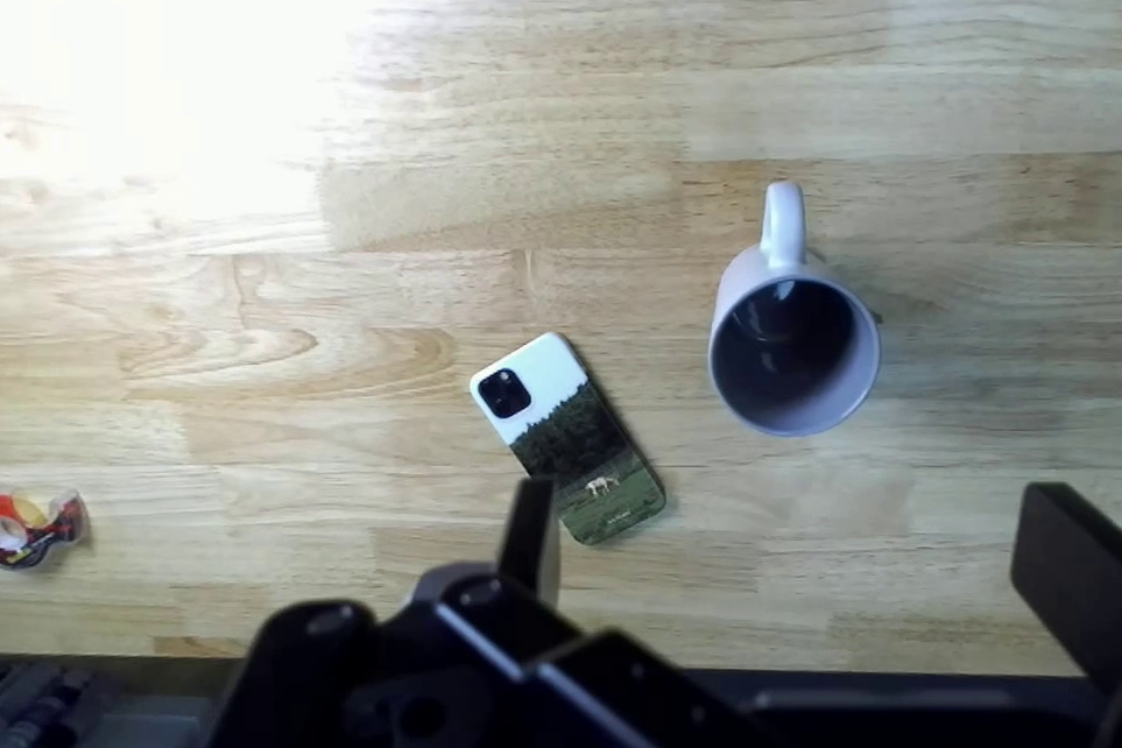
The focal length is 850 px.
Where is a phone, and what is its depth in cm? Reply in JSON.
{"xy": [570, 437], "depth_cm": 57.8}
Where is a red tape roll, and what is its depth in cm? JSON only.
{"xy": [7, 531], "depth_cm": 63.7}
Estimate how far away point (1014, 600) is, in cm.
61.4
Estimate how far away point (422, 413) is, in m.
0.590
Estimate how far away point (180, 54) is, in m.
0.511
